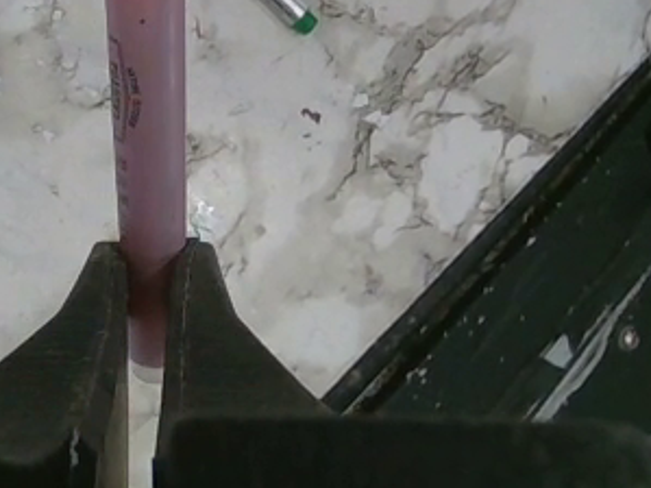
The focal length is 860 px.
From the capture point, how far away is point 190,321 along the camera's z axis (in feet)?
0.35

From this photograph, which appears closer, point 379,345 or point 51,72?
point 51,72

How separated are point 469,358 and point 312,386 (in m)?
0.08

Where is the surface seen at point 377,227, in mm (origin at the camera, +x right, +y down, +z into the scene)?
(21, -8, 372)

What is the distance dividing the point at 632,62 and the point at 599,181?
0.07 m

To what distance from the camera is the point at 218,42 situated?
1.078 feet

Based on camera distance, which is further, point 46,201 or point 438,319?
point 438,319

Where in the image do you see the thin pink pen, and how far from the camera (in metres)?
(146,81), 0.119 metres

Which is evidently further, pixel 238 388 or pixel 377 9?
pixel 377 9

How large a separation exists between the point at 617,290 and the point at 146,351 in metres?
0.37

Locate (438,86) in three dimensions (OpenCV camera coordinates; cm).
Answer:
(5.0, -7.2, 39.2)

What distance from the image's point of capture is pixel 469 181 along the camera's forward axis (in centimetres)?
40.1

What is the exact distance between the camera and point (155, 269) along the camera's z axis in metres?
0.14

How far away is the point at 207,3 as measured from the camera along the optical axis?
326 mm

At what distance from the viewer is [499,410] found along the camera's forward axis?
1.336ft

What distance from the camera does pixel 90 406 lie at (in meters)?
0.08

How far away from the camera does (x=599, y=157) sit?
45.0cm

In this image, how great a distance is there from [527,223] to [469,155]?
0.05 meters
